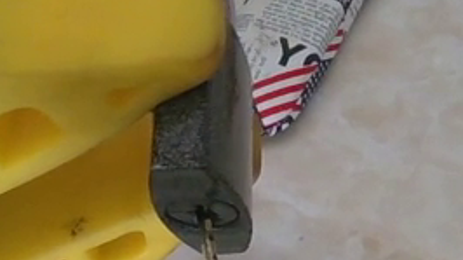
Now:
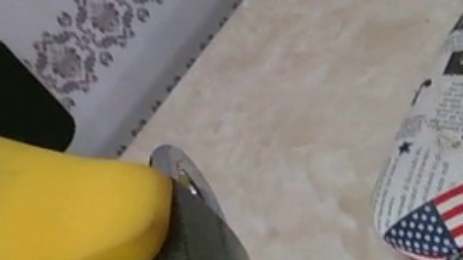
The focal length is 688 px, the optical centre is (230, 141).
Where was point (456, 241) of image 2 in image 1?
[263, 121]
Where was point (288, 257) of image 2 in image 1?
hidden
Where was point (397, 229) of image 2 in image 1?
hidden
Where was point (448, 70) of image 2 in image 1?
out of view
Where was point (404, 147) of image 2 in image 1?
hidden
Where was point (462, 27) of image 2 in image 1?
out of view
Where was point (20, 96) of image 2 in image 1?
moved
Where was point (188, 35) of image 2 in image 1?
out of view
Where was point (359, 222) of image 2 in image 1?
hidden
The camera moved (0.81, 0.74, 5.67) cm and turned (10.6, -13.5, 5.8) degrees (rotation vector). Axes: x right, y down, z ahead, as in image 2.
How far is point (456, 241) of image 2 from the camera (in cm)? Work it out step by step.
Same point in image 1: (263, 121)
Lens distortion: small
Corrected for the turn = (263, 121) rotated by (-10.6, 13.5, -5.8) degrees = (436, 239)
Parallax in x = 436 - 456 = -20 px
Pixels from centre = 436 - 230 = 206 px
Depth = (focal length * move right - pixels from centre * move ahead) / parallax = (688 * 0.81 - 206 * 5.67) / (-20) = (557.28 - 1168.02) / (-20) = -610.74 / (-20) = 30.5 cm
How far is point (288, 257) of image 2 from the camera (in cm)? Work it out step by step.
Same point in image 1: hidden, so can't triangulate
Depth by eye ≈ 39.1 cm
